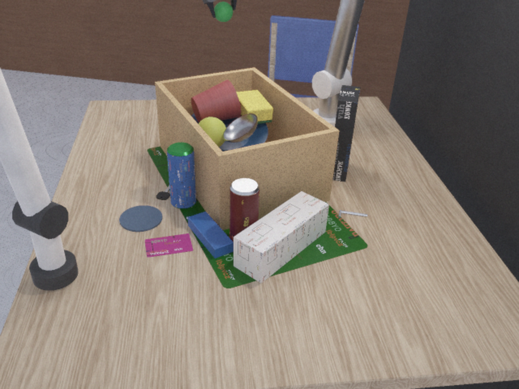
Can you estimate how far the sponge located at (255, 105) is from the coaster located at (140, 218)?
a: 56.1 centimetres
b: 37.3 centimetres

b

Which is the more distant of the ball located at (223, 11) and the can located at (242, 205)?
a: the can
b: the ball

b

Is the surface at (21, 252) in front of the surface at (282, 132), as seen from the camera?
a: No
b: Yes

a

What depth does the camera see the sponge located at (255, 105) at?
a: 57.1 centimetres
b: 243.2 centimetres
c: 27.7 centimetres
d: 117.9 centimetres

d

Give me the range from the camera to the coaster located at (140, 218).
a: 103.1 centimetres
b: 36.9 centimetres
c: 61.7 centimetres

a

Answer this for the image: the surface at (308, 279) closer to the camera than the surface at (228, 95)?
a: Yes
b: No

a

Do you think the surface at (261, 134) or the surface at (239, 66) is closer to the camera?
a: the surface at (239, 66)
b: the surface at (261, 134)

b

